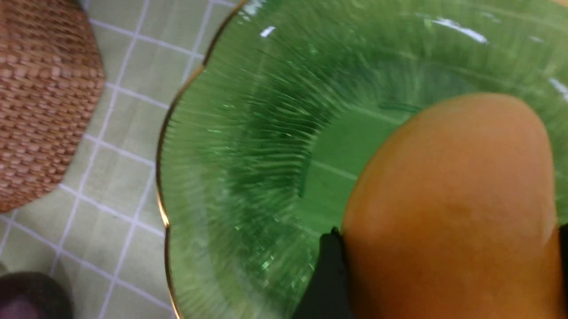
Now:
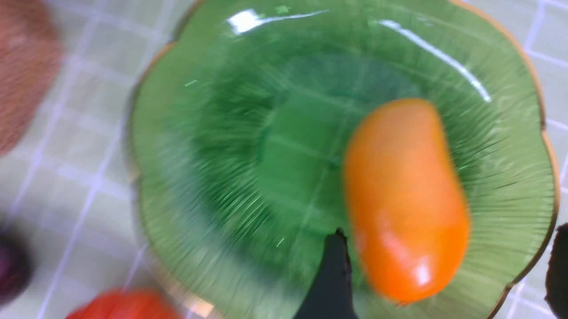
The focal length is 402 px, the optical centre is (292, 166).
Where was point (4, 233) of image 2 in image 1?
[51, 272]
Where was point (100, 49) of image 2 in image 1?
[135, 78]
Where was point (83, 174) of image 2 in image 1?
[122, 210]
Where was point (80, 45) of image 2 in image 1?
[115, 75]
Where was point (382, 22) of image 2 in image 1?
[440, 21]
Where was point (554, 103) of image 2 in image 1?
out of view
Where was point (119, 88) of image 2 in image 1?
[154, 117]
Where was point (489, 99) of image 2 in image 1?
out of view
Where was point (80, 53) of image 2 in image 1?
[116, 84]
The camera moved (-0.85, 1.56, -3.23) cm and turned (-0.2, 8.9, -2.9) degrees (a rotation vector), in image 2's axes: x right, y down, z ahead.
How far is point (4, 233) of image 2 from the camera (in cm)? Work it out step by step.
In image 1: (51, 272)
Lens distortion: small
With the camera's turn undone = (51, 272) rotated by (0.2, -8.9, 2.9) degrees = (-49, 267)
Disparity in x = -49 - 4 = -53 px
Pixels from centre = -49 - 292 = -341 px
Depth = (focal length × move right - pixels from centre × move ahead) / disparity = (402 × (-0.85) - (-341) × (-3.23)) / (-53) = (-341.7 - 1101.43) / (-53) = -1443.13 / (-53) = 27.2 cm
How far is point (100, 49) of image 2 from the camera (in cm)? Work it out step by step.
In image 1: (135, 78)
Lens distortion: small
With the camera's turn undone = (135, 78) rotated by (0.2, -8.9, 2.9) degrees = (63, 60)
Disparity in x = 63 - 100 = -37 px
Pixels from centre = 63 - 292 = -229 px
Depth = (focal length × move right - pixels from centre × move ahead) / disparity = (402 × (-0.85) - (-229) × (-3.23)) / (-37) = (-341.7 - 739.67) / (-37) = -1081.37 / (-37) = 29.2 cm
